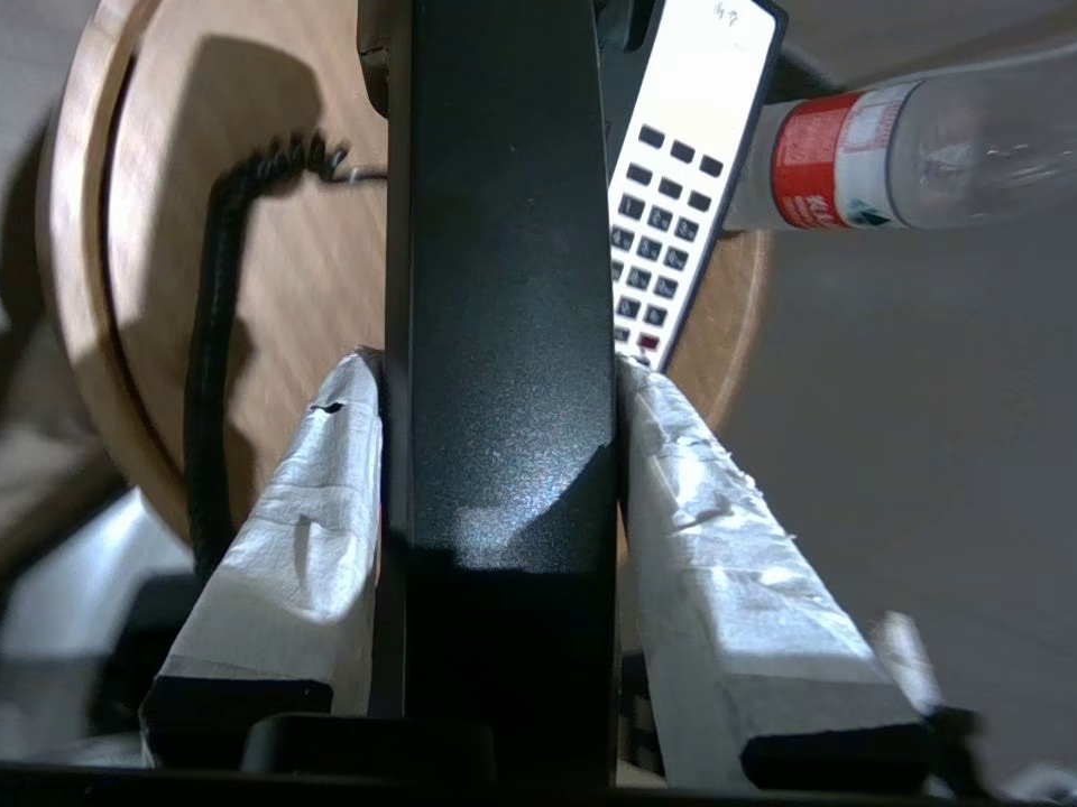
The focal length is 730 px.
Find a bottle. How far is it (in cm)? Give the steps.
Position in the image: (957, 149)
Edge pixels: (923, 78), (944, 228)
Size in the image = √((944 − 923)² + (228 − 78)²) = 151 px
Real size ≈ 6.5 cm
Depth = focal length × real size ÷ size in the image = 730 × 6.5 ÷ 151 = 31.4 cm
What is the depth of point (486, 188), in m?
0.100
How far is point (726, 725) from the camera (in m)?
0.062
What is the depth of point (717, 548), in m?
0.075
